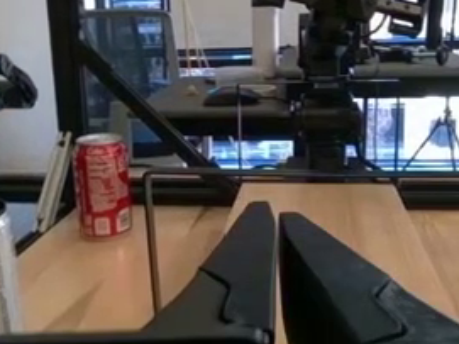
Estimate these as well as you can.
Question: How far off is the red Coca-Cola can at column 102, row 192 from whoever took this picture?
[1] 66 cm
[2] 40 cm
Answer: [1] 66 cm

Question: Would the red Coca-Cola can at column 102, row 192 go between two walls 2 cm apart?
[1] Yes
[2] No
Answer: [2] No

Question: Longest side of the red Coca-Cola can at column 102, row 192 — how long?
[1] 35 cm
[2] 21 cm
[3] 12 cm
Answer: [3] 12 cm

